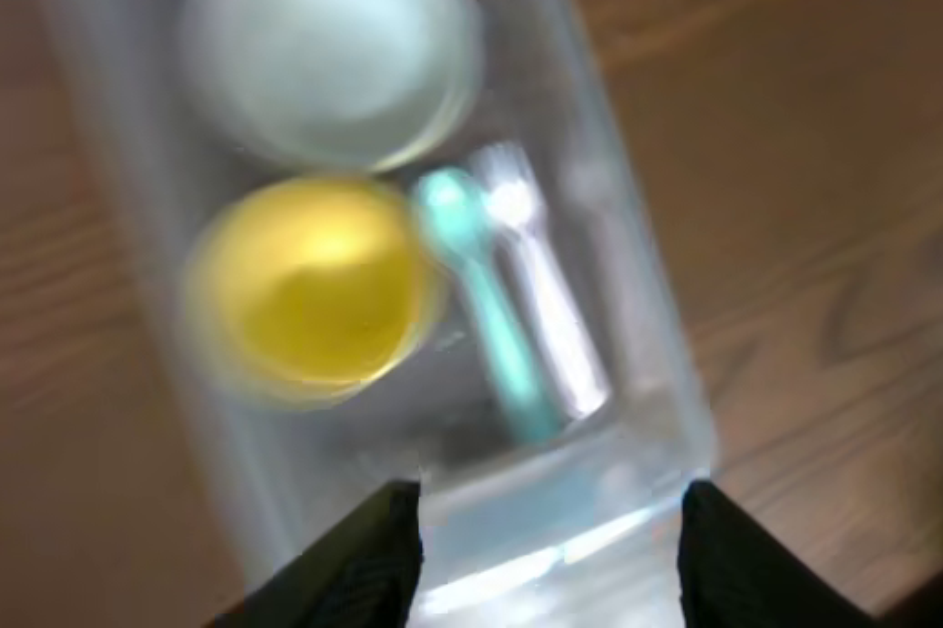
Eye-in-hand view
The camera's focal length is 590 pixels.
Input: Determine if the end effector, advanced 52 centimetres along its pointing direction, would still be short of the container seen at x=654, y=401. True or false?
Output: false
Input: Compared with the jaws, is the container seen at x=654, y=401 on the left or the right?
Output: right
